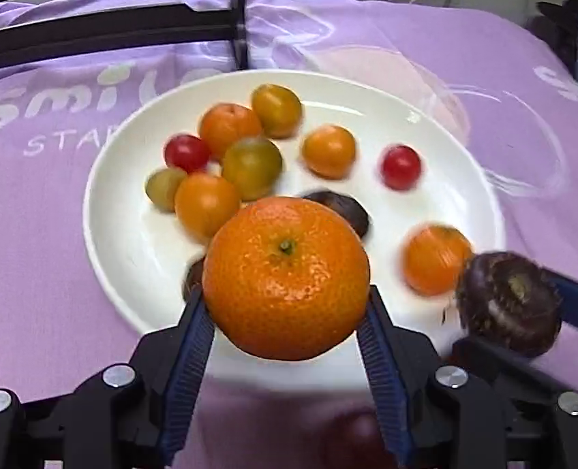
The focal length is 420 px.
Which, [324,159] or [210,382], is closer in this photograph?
[210,382]

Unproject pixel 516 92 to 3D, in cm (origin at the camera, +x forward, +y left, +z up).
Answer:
(38.6, -24.7, 14.8)

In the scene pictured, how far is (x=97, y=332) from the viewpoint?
206 millimetres

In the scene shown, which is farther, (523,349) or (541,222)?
(541,222)

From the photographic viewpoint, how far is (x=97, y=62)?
358mm

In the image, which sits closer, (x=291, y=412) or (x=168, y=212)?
(x=291, y=412)

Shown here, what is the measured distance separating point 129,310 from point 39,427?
0.113m

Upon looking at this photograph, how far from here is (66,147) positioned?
281mm

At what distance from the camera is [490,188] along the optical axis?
257mm

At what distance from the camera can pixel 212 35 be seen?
1.160 ft

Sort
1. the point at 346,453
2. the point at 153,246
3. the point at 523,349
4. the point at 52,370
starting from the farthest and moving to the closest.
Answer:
the point at 153,246 > the point at 52,370 > the point at 346,453 > the point at 523,349

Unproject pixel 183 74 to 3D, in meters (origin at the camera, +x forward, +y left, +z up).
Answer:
(0.353, 0.097, 0.145)

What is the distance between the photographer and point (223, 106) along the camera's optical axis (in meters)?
0.274

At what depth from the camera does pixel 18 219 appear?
0.788 feet

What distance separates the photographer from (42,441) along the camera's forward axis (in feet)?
0.218

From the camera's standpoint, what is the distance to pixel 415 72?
37.3 cm

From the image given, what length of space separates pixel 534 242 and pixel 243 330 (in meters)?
0.255

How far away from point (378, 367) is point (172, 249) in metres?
0.171

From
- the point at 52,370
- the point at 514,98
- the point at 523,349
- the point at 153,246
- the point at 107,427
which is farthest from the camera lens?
the point at 514,98

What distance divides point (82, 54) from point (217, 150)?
0.200m

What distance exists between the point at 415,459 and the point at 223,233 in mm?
71

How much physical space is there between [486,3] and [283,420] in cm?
124.9

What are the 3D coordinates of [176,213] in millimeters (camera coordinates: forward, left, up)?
(230, 64, 11)
